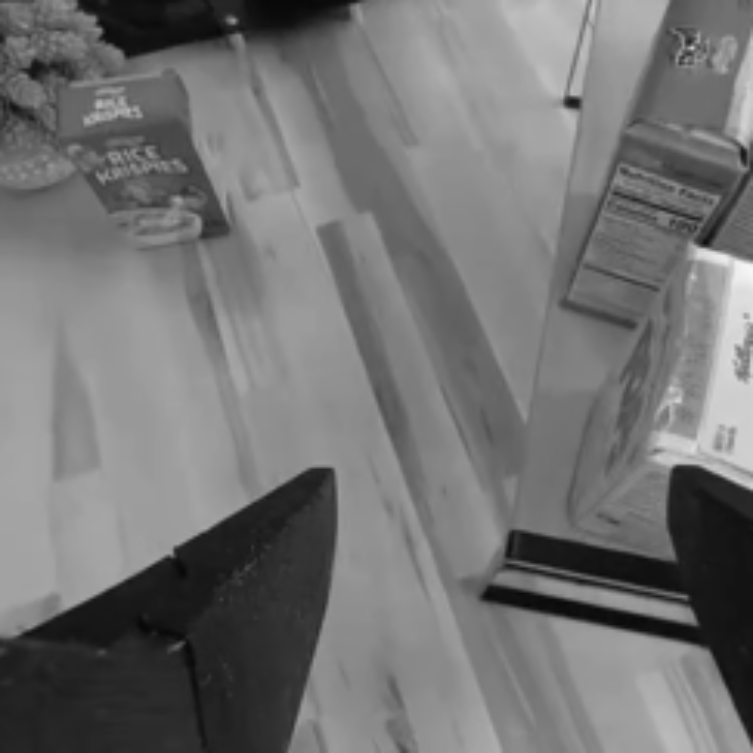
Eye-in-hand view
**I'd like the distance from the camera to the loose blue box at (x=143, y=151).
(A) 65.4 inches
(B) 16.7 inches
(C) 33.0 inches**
B

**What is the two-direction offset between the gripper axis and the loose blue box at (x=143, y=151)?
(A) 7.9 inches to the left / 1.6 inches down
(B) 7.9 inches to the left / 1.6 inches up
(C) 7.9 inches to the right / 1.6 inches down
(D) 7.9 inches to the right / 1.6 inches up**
B

